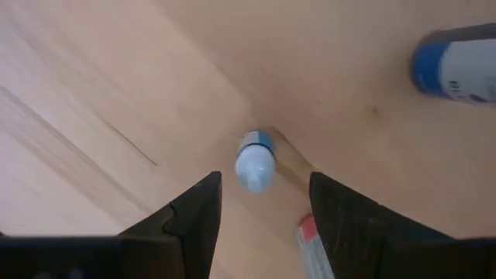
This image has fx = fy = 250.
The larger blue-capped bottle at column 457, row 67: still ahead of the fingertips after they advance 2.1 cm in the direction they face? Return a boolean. False
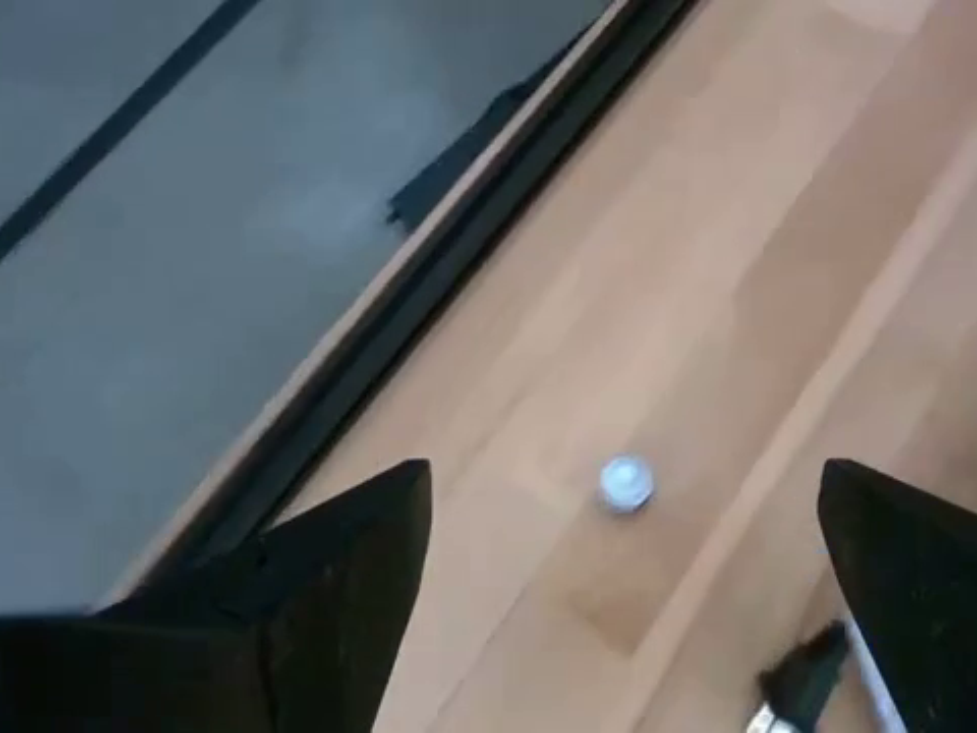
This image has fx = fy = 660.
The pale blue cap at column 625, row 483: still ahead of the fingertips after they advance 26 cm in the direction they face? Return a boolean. False
